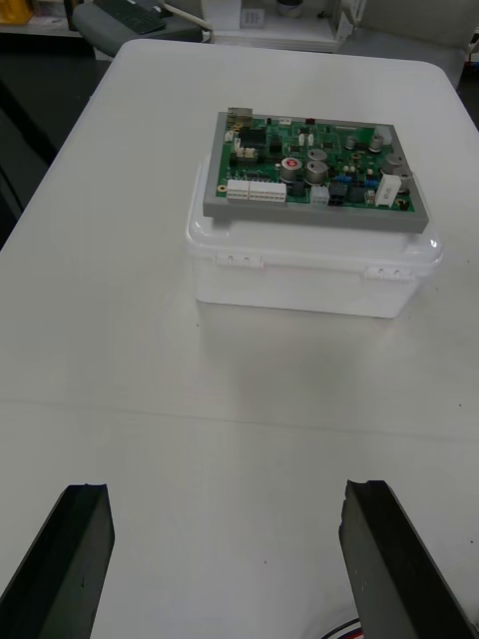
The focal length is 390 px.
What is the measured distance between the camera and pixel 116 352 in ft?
1.357

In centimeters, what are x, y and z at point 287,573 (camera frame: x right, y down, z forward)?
(4.1, 20.2, 30.6)

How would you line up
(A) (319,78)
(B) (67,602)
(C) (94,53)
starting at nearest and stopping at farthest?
(B) (67,602) → (A) (319,78) → (C) (94,53)

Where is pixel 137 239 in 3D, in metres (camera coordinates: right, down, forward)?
(-0.130, -0.104, 0.516)

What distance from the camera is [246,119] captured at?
15.92 inches

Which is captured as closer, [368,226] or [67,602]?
[67,602]

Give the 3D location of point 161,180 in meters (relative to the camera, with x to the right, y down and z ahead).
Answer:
(-0.114, -0.210, 0.593)

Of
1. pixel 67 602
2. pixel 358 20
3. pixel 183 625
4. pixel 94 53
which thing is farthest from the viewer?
pixel 94 53

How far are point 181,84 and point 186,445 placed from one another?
0.732 m

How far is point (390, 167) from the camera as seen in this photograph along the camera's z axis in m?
0.355

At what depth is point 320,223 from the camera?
13.26 inches

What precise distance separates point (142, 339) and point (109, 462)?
0.131m

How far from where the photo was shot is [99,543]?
0.105 metres

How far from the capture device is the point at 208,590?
11.67 inches

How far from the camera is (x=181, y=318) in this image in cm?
44.5

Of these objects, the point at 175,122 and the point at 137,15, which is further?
the point at 137,15

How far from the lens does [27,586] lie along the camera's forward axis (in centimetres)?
7.9

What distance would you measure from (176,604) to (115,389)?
0.623 feet

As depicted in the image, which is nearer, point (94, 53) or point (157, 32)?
point (157, 32)

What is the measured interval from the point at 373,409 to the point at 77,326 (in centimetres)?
32.6

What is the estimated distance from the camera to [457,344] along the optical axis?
0.441 meters

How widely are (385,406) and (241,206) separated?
0.796 feet

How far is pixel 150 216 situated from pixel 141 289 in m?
0.132
